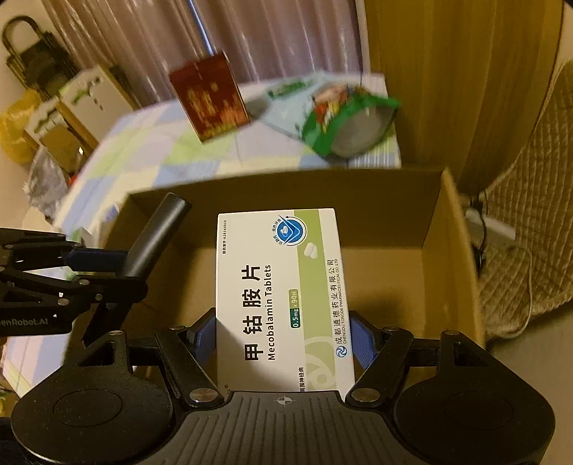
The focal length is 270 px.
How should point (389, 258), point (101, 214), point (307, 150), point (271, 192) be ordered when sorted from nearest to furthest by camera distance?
point (271, 192) < point (389, 258) < point (307, 150) < point (101, 214)

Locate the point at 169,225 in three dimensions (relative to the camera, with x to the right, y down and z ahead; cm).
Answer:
(-8.4, -0.6, 18.6)

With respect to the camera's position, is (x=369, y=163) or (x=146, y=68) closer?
(x=369, y=163)

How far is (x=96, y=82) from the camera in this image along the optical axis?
975 millimetres

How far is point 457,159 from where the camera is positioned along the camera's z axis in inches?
26.78

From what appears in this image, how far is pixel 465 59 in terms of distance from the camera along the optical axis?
1.413 feet

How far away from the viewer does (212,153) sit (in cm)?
47.7

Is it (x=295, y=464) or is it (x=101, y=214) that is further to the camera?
(x=101, y=214)

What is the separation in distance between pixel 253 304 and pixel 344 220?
0.565 ft

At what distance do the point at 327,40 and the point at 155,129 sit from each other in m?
1.025

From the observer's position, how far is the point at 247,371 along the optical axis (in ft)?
0.362

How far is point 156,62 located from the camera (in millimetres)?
1304

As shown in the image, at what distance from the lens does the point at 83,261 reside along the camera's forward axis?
0.165 meters

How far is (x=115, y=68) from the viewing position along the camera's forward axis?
130.9cm

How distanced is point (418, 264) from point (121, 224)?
1.080 feet

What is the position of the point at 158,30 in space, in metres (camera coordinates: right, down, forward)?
(-0.710, -1.155, 1.121)

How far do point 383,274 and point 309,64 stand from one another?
137.7 centimetres

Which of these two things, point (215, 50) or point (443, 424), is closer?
point (443, 424)

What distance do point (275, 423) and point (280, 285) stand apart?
8.3 centimetres

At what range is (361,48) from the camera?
43.61 inches

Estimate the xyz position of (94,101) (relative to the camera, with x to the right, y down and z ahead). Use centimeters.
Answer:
(-91.5, -65.2, 98.2)

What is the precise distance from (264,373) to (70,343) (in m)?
0.202

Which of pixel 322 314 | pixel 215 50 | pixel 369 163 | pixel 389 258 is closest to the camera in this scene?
pixel 322 314
